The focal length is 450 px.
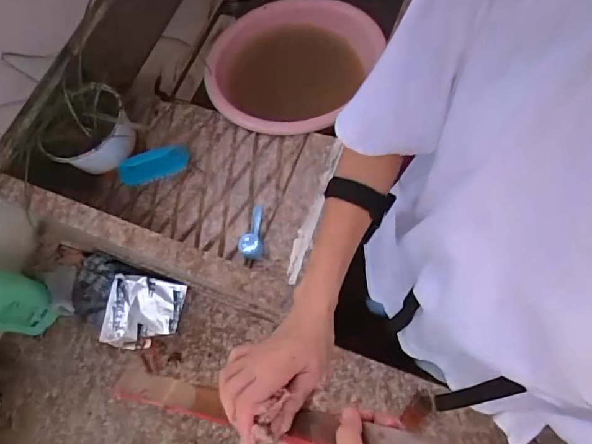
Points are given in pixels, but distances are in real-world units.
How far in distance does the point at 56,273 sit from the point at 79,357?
17.2cm

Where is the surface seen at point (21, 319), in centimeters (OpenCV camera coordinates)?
(-48.6, 17.3, 79.3)

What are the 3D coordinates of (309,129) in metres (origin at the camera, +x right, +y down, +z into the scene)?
(0.023, -0.162, 0.788)

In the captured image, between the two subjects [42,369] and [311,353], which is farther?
[42,369]

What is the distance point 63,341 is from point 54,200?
0.339m

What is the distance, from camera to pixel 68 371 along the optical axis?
34.26 inches

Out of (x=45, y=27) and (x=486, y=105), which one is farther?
(x=45, y=27)

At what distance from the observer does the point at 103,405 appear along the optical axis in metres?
0.848

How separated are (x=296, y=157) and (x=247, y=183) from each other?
0.096 meters

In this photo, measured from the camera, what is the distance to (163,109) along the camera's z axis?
33.82 inches

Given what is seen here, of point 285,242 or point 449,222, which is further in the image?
point 285,242

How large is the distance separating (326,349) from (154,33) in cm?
88.7

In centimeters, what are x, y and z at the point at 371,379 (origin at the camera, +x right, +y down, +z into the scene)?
(14.2, 29.7, 84.2)

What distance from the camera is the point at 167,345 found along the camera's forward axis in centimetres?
87.3

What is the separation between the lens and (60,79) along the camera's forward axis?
30.68 inches

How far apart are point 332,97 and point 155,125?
0.583 m

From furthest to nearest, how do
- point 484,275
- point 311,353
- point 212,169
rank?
1. point 212,169
2. point 311,353
3. point 484,275

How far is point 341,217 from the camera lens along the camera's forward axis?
0.470 meters

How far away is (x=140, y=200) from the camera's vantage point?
2.602ft

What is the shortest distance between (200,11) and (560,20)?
94.9 cm

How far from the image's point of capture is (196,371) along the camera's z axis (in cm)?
86.4

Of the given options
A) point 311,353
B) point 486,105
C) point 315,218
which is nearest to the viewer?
point 486,105

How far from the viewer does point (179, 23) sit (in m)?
1.048
